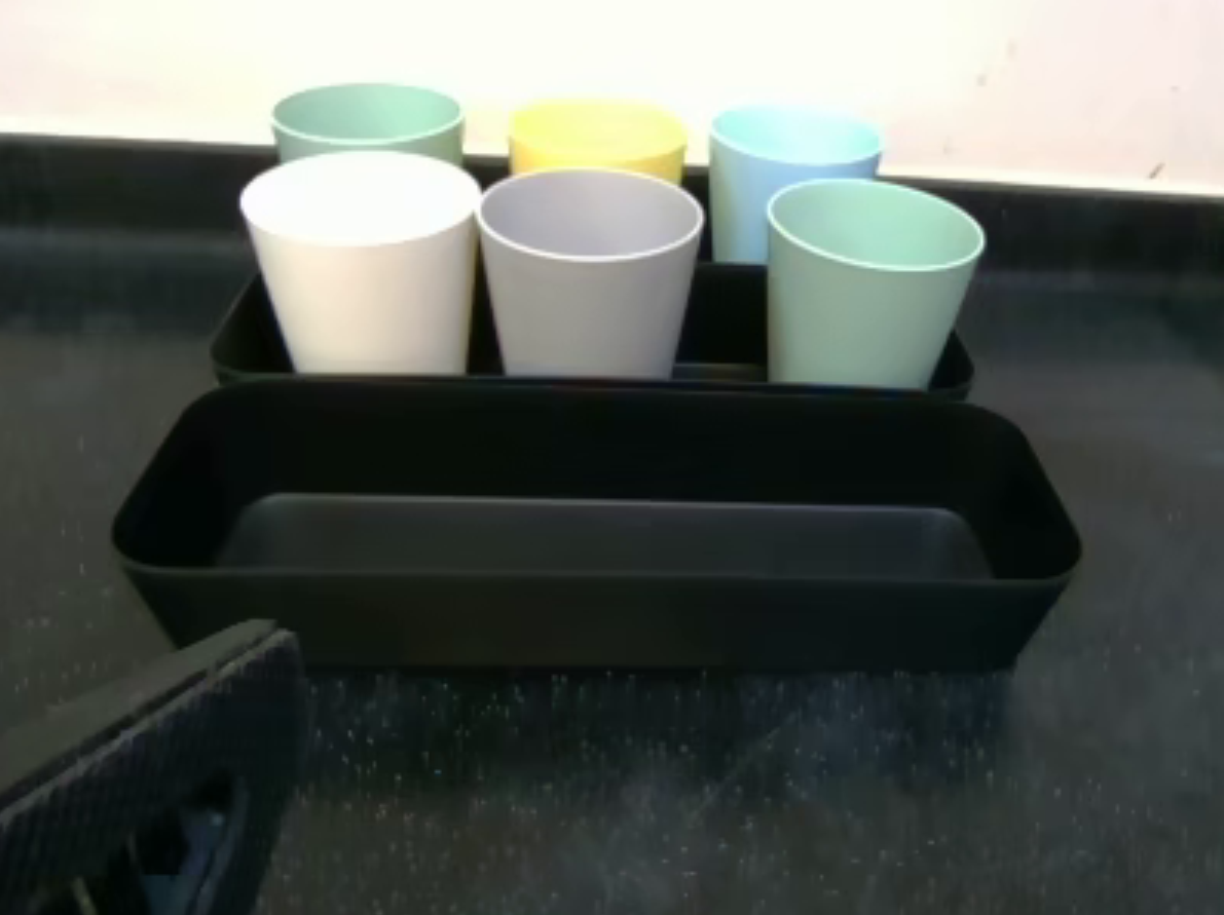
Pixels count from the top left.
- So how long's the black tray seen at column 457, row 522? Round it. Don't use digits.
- Twenty-eight centimetres.
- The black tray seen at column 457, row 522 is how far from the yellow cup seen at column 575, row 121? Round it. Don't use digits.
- Twenty-two centimetres.
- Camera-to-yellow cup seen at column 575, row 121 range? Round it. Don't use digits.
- Forty-seven centimetres.
